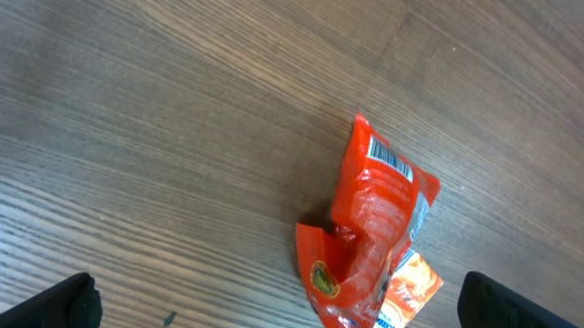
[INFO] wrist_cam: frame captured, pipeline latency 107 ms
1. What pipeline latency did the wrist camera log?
107 ms
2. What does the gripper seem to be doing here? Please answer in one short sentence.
It seems to be approaching the item on the wooden surface, perhaps to pick it up.
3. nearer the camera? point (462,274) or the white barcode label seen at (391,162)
the white barcode label seen at (391,162)
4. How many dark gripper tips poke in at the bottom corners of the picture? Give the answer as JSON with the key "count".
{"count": 2}
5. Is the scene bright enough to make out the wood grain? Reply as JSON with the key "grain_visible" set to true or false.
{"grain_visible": true}
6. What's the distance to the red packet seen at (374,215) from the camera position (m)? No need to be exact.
0.24 meters
